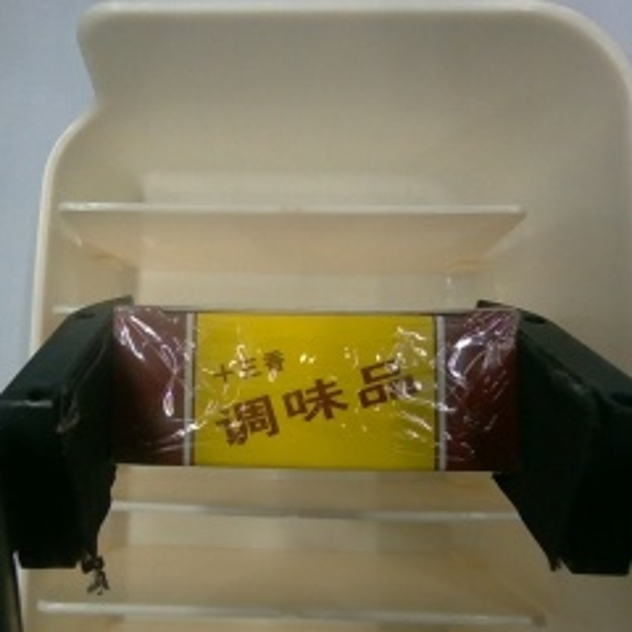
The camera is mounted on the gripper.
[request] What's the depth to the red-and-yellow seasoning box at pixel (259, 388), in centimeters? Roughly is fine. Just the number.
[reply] 7
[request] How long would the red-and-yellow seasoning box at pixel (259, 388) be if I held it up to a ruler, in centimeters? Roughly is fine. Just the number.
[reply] 5
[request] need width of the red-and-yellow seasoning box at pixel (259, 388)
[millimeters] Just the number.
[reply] 19
